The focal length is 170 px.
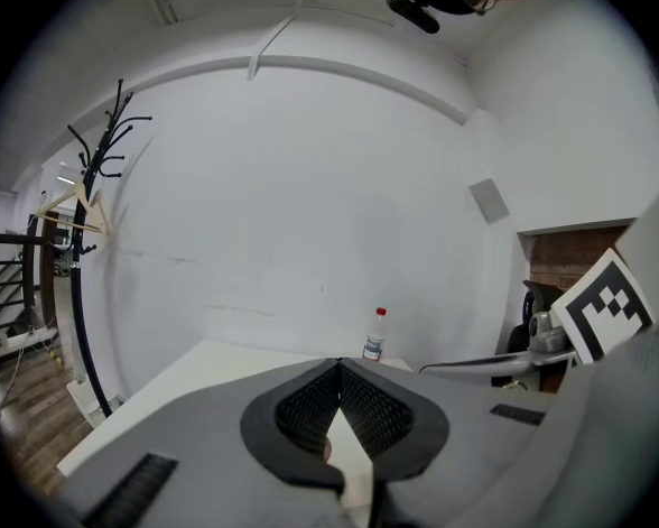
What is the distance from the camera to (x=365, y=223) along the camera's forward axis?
65.6cm

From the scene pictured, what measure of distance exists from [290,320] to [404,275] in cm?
49.3

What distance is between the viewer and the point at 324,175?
0.644 meters

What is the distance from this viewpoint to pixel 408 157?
0.687 meters

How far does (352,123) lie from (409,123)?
1.076 feet

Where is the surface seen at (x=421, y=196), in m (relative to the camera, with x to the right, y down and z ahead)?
(0.421, -0.314, 0.688)

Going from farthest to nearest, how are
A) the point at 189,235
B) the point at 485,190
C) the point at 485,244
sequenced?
the point at 485,244
the point at 485,190
the point at 189,235

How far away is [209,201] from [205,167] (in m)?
0.169

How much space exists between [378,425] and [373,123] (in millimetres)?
997

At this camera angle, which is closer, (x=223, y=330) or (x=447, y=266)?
(x=223, y=330)

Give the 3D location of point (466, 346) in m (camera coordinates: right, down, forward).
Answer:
(0.747, 0.452, 0.702)

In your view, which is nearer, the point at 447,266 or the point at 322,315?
the point at 322,315

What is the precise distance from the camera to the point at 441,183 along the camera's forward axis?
70.3 centimetres

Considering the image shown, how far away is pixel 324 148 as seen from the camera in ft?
2.121

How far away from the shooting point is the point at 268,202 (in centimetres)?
62.0

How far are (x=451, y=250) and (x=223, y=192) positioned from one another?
1039 millimetres

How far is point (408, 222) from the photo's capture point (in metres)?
0.677

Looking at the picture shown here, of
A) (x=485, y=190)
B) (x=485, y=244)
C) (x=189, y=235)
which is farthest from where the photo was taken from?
(x=485, y=244)

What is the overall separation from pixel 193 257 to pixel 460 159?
141.6cm

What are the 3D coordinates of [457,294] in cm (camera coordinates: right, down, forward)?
(63.1, 14.6, 69.8)

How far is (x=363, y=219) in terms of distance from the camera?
656 millimetres

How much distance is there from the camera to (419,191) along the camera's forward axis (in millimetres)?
688

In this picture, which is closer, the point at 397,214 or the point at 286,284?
the point at 286,284
